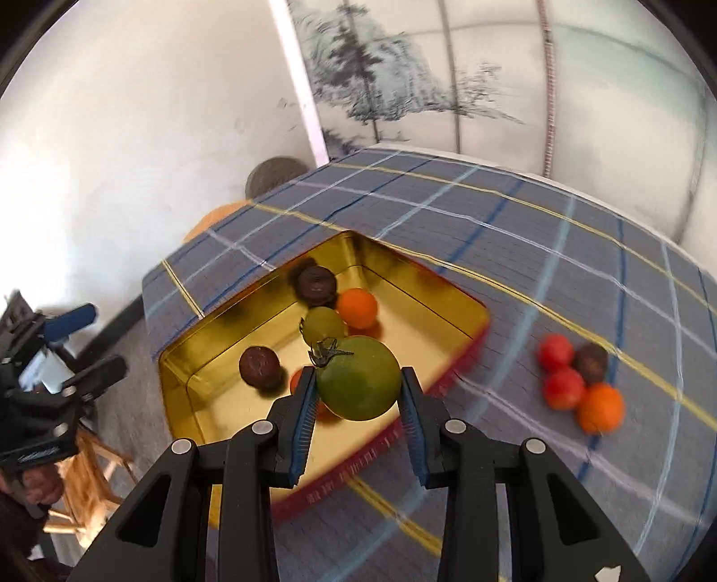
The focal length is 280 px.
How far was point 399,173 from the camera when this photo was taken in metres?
0.494

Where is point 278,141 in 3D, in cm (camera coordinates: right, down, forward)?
(-50.6, -105.3, 150.1)

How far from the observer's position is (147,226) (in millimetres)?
1209

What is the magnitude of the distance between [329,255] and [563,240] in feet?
1.008

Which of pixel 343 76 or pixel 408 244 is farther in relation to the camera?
pixel 343 76

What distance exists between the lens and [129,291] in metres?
1.275

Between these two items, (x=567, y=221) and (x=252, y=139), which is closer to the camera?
(x=567, y=221)

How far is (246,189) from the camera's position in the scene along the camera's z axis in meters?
1.496

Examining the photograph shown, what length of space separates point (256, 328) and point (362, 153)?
1.831 ft

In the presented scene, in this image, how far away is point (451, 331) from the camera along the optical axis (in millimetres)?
228

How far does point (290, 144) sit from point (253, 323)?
172.3 cm

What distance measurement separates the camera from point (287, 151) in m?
1.581

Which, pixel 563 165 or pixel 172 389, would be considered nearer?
pixel 172 389

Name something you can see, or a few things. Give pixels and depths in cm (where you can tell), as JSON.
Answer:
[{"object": "dark brown fruit", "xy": [591, 361], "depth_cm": 15.1}, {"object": "orange", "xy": [601, 409]}, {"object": "gold metal tin", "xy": [425, 286], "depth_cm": 23.1}]

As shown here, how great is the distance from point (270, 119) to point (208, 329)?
1.700 m

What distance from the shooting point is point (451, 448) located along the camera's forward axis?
6.9 centimetres

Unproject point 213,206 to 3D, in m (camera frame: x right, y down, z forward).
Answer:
(-0.878, -0.602, 1.446)

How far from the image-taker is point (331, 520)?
0.141 metres
